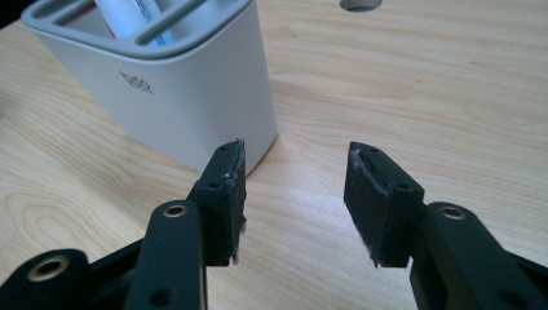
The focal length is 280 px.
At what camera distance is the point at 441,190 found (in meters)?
0.18

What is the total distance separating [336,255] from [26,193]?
0.856 feet

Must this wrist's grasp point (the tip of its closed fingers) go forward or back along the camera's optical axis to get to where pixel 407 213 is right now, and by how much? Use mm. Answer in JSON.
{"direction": "back", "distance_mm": 39}

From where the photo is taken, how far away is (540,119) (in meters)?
0.20

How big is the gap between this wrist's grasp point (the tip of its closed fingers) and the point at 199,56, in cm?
6.7

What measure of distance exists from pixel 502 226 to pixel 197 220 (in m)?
0.18

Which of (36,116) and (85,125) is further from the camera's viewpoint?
(36,116)

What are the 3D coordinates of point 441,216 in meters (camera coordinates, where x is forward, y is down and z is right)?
(0.067, 0.015, 0.040)

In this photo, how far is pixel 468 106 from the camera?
0.22 meters

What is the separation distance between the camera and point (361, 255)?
0.17m

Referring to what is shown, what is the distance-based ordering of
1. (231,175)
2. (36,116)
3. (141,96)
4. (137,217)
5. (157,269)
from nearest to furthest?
(157,269) < (231,175) < (141,96) < (137,217) < (36,116)

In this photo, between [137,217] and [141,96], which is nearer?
[141,96]

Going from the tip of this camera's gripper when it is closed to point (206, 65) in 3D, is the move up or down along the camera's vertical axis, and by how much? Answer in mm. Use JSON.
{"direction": "up", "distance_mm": 49}

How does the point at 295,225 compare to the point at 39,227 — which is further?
the point at 39,227

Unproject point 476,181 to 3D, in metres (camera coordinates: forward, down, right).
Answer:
(0.182, 0.017, 0.133)

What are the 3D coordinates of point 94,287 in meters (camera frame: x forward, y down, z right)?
(0.061, 0.029, -0.039)

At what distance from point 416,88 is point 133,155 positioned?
25.3 centimetres

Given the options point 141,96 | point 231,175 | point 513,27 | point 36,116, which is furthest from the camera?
point 36,116

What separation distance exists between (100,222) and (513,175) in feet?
0.95

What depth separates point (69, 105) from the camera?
30.6 centimetres

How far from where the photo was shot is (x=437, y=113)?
0.22m

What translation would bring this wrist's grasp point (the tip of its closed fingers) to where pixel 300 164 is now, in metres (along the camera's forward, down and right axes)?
(0.100, 0.001, 0.012)

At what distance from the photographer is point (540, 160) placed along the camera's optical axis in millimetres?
184

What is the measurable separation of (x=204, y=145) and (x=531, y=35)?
31.0 centimetres

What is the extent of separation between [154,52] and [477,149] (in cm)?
21.3

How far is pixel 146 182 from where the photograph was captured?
0.740ft

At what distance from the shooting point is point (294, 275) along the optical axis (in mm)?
166
